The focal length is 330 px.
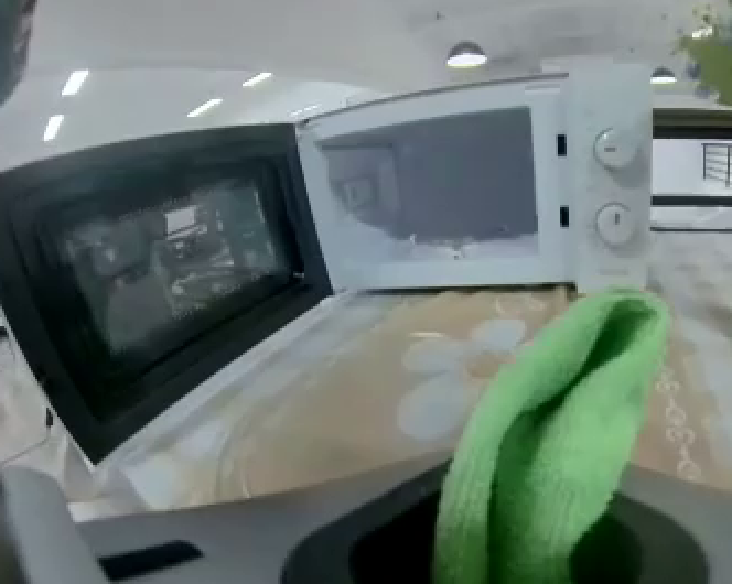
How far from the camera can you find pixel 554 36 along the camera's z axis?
420.7 cm

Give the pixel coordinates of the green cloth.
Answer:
(532, 459)

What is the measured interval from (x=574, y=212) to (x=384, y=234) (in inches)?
14.44

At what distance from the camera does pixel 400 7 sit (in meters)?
4.155

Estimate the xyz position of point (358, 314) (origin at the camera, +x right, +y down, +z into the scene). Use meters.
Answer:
(-0.010, 0.028, 0.445)

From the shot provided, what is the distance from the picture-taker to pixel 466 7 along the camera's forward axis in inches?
156.26

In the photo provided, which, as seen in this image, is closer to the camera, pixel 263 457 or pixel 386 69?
pixel 263 457

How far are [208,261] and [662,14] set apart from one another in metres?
6.456

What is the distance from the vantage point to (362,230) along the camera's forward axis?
0.576 meters

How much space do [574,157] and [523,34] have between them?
6.379 meters

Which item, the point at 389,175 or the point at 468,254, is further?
the point at 389,175

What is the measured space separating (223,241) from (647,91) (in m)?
0.467

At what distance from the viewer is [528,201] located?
0.487 meters

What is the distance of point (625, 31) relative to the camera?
3.464 meters

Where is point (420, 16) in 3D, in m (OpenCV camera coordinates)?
(0.486, -4.311, 4.363)

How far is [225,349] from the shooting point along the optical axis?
375 mm

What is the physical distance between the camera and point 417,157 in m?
0.588

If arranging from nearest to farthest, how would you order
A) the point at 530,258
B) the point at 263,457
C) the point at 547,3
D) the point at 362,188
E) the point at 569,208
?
1. the point at 263,457
2. the point at 569,208
3. the point at 530,258
4. the point at 362,188
5. the point at 547,3
